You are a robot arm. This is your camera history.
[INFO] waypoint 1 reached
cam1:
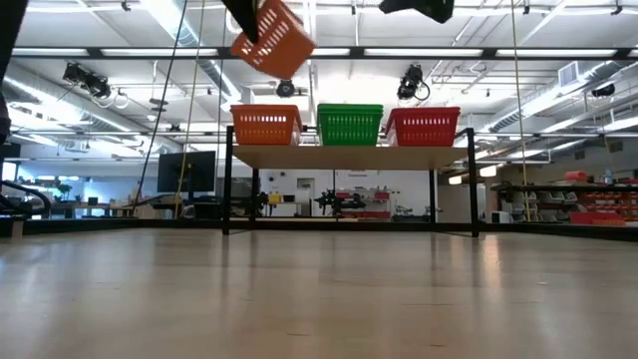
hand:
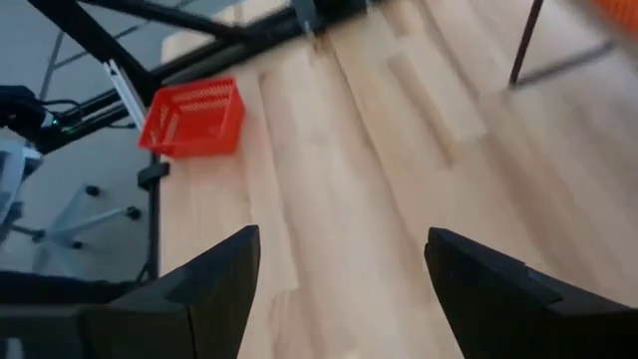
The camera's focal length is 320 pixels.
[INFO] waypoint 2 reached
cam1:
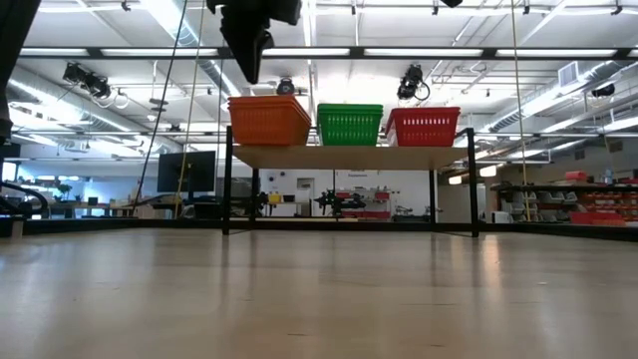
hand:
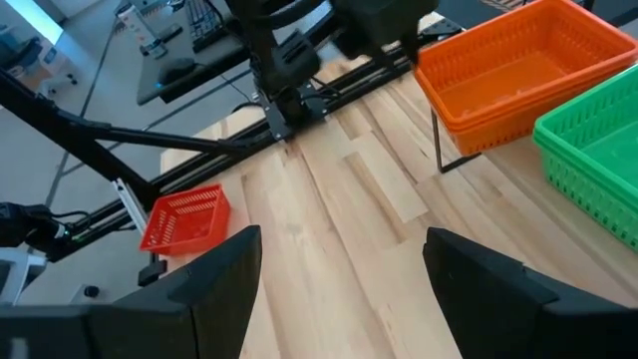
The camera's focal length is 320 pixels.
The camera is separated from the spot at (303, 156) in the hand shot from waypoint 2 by 0.64 metres.
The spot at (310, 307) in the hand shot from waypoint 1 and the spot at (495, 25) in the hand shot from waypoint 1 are 0.46 metres apart.
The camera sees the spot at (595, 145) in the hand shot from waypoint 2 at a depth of 0.29 metres.
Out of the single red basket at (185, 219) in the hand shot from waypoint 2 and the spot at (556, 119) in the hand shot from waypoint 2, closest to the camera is the spot at (556, 119) in the hand shot from waypoint 2.
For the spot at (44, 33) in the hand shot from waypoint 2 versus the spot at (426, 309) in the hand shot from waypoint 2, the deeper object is the spot at (44, 33) in the hand shot from waypoint 2.
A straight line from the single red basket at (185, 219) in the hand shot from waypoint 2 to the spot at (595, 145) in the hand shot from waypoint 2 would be 0.64 metres long.
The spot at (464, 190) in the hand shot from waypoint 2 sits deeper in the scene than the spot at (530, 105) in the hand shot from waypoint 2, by 0.20 metres.
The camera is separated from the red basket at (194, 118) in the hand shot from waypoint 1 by 0.56 metres.
